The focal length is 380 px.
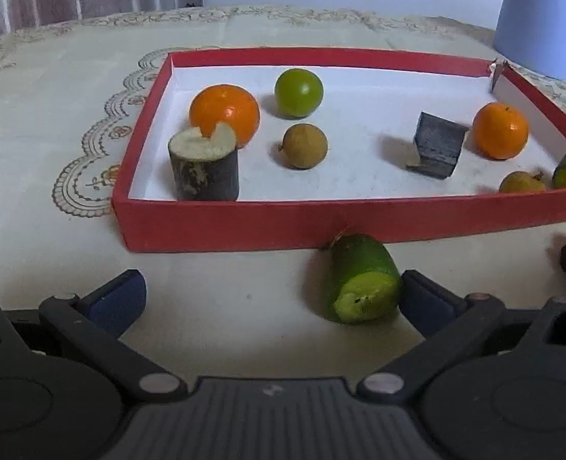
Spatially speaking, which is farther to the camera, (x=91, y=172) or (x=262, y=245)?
(x=91, y=172)

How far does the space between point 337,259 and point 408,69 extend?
0.760 feet

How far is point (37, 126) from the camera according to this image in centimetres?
25.2

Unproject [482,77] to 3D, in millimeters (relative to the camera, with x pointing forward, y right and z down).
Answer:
(311, 194, -141)

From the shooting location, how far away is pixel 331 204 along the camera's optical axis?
154 mm

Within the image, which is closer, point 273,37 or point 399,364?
point 399,364

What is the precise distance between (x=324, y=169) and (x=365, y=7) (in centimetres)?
99.1

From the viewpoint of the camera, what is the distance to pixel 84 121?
0.258 metres

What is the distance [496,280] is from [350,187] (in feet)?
0.311

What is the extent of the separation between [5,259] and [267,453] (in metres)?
0.178

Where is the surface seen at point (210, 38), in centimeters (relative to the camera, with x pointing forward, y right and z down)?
(40.0, -8.4, -22.1)

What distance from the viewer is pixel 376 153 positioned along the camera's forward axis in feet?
0.776

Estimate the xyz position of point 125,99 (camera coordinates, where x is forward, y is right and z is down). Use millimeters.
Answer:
(283, -130, -105)

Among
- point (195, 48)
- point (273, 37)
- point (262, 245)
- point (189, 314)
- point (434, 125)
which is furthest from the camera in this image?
point (273, 37)

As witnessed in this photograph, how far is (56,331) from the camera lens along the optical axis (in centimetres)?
7.8

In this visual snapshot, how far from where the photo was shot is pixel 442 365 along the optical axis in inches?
2.69

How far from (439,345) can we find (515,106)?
311mm

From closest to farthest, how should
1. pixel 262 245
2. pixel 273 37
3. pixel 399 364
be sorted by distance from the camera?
pixel 399 364 → pixel 262 245 → pixel 273 37

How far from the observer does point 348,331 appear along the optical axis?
14.7cm

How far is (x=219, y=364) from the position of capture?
135mm

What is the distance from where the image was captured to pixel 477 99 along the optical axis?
30.7 cm

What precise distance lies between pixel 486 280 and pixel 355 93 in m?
0.191
